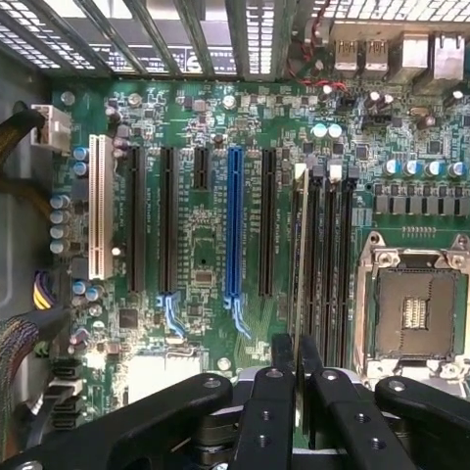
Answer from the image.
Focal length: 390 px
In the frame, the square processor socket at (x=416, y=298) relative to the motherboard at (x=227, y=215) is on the right.
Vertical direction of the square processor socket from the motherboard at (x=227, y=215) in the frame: down
